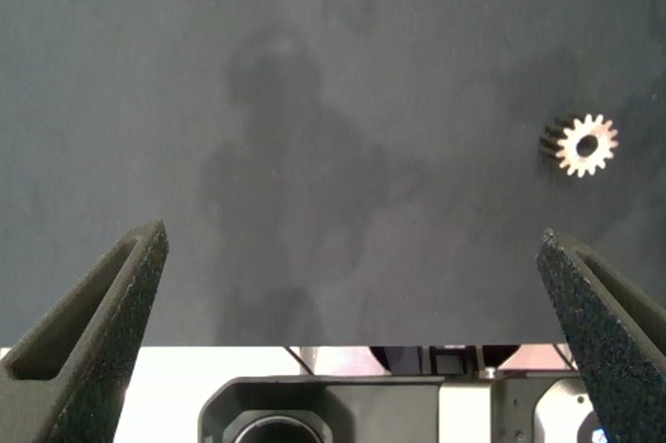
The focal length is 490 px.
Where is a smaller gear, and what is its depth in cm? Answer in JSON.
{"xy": [577, 142], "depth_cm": 34.3}
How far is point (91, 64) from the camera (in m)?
0.317
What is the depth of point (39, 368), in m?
0.083
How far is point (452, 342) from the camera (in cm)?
41.5
